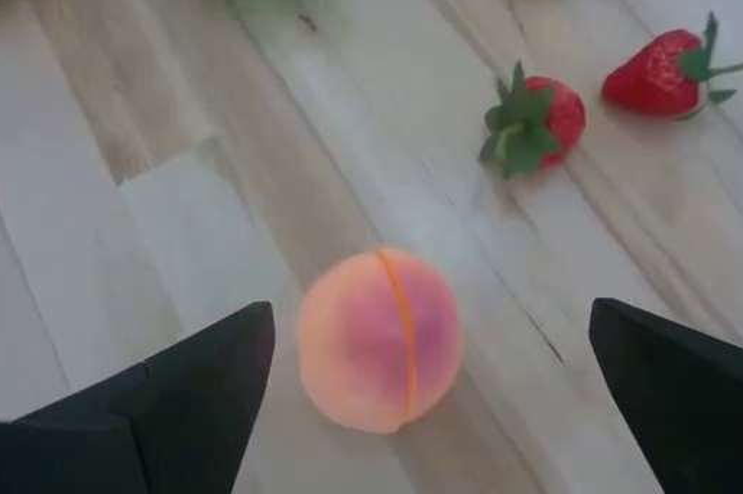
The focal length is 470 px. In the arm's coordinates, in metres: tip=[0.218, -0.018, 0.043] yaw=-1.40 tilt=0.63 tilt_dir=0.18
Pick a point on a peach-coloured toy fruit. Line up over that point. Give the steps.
Peach-coloured toy fruit: pixel (379, 330)
Where the gripper would land: (427, 325)
Error right in the picture ≈ -0.013 m
Error up in the picture ≈ -0.001 m
Picture right, in the arm's axes = (cos(yaw), sin(yaw)) = (cos(-1.40), sin(-1.40)) = (0.170, -0.985)
Picture up, in the arm's axes = (-sin(yaw), cos(yaw)) = (0.985, 0.170)
Move = error right * picture right + error up * picture up = -0.013 * (0.170, -0.985) + (-0.001) * (0.985, 0.170) = (-0.003, 0.013) m
Goal = tip + move = (0.218, -0.018) + (-0.003, 0.013) = (0.215, -0.005) m
Distance to move = sqrt((-0.003)^2 + 0.013^2) = 0.013 m
Lined up already (within 0.02 m)? 0.013 < 0.02, so yes
